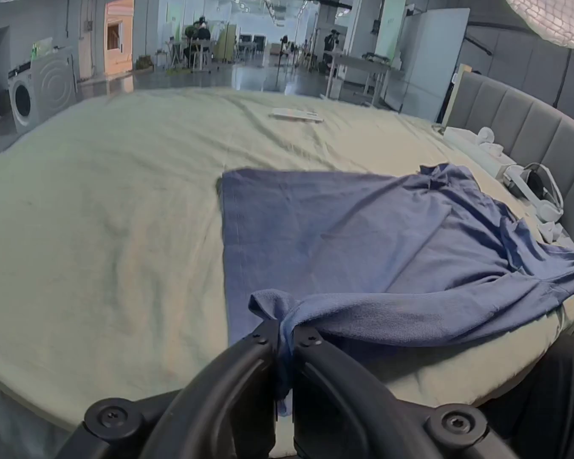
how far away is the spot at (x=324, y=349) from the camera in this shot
Roughly 80 mm from the viewpoint.
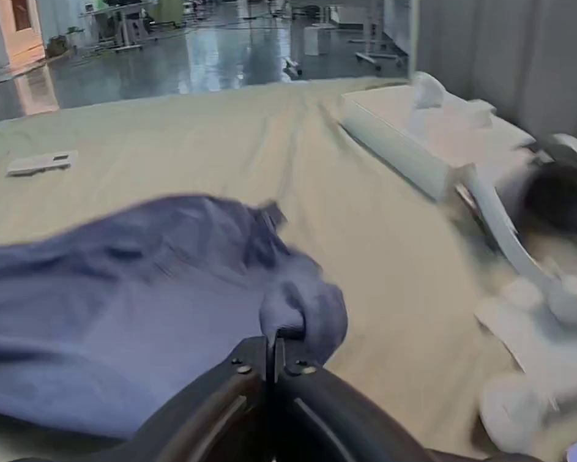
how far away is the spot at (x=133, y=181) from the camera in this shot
Roughly 490 mm from the viewpoint.
